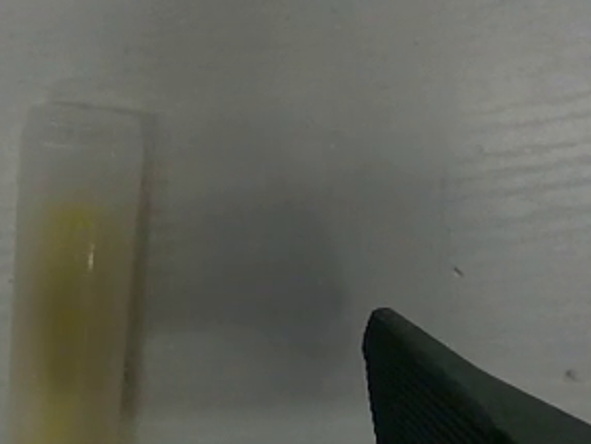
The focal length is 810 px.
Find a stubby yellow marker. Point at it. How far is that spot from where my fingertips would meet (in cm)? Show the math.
Where the fingertips would meet: pixel (158, 366), depth ~ 14.8 cm
Stubby yellow marker: pixel (81, 153), depth ~ 15.5 cm
Forward = object depth - fingertip depth = 15.5 - 14.8 = 0.7 cm
Right of the fingertips ~ -1.5 cm
Down from the fingertips ~ -4.0 cm
Straight-line distance = sqrt(forward**2 + right**2 + down**2) = sqrt(0.7**2 + (-1.5)**2 + (-4.0)**2) = 4.3 cm
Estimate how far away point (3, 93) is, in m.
0.155
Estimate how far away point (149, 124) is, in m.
0.153
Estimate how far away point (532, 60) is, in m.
0.140
